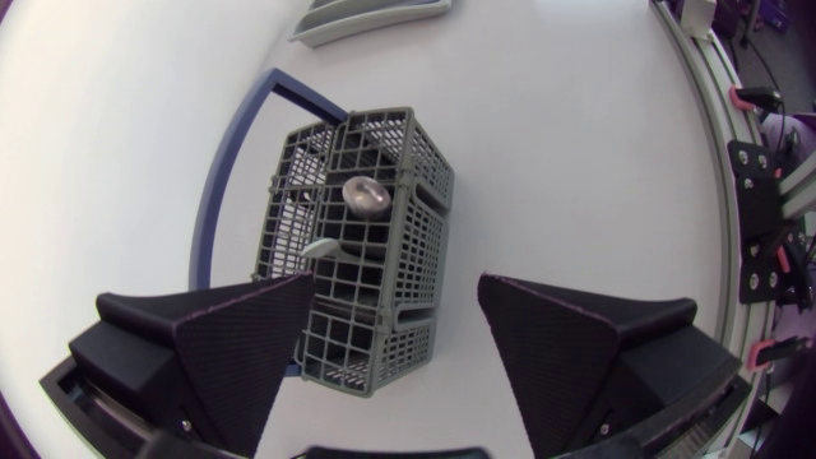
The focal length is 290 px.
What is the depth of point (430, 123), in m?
0.350
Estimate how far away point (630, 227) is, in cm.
21.0
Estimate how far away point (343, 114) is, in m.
0.241
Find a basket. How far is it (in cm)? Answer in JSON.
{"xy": [383, 153], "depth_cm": 22.2}
